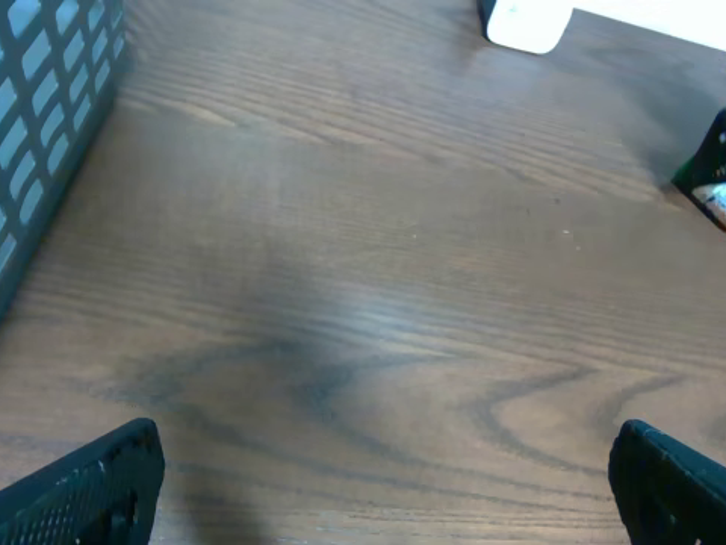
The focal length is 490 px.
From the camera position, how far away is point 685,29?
0.67m

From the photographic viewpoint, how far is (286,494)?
0.27 m

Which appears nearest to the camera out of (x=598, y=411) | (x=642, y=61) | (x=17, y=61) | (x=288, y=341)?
(x=17, y=61)

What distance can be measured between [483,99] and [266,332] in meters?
0.34

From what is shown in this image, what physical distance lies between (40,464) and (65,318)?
3.17 inches

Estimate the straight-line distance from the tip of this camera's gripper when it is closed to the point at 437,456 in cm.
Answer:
22.5

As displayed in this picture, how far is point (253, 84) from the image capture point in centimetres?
42.7

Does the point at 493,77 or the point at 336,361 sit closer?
the point at 336,361

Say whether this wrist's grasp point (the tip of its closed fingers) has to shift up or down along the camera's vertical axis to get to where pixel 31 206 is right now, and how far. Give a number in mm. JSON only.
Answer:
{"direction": "up", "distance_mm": 69}

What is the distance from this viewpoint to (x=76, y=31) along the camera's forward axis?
0.881ft

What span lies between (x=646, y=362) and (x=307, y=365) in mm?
266

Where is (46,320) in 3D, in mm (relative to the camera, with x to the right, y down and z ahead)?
(-182, 27, 288)

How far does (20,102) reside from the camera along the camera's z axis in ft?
0.76

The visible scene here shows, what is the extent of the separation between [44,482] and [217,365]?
0.762 feet

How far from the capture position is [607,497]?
313mm

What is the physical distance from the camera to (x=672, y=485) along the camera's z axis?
7.1 cm

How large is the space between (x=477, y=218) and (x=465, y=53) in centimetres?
22.7

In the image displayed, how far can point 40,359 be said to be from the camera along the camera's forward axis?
0.28 metres

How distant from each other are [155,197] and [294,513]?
0.744 feet

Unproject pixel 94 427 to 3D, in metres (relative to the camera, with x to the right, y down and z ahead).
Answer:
(-0.143, 0.083, 0.266)

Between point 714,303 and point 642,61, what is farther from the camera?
point 642,61

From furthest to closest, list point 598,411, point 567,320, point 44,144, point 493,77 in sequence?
point 493,77, point 567,320, point 598,411, point 44,144

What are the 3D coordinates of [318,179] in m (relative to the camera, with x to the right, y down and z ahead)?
(-0.035, -0.074, 0.390)

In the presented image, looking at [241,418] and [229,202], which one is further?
[229,202]

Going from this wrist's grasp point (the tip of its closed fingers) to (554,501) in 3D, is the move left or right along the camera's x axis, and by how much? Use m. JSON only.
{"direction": "right", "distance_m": 0.118}

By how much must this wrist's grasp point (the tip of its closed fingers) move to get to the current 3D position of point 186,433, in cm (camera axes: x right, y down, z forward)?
(-10.1, 5.6, 18.0)

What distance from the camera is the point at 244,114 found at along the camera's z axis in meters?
0.41
